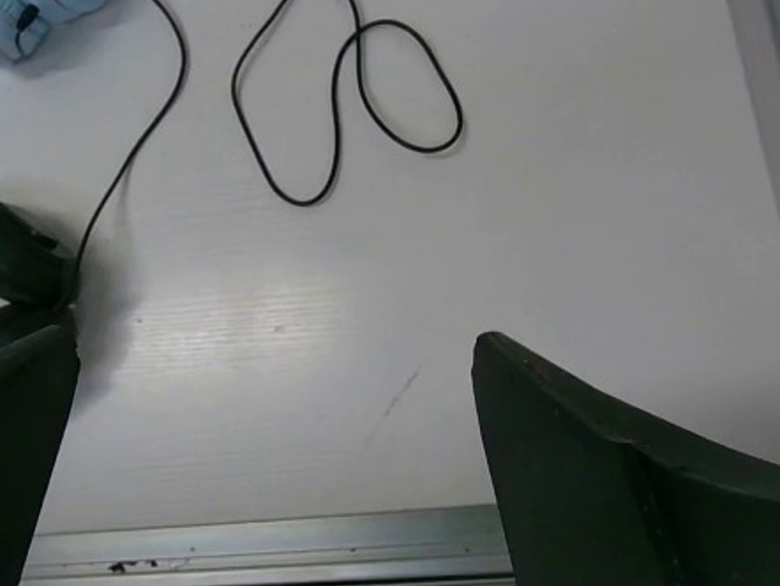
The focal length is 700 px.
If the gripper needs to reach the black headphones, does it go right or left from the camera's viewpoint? Left
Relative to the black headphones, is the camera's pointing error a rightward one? Yes
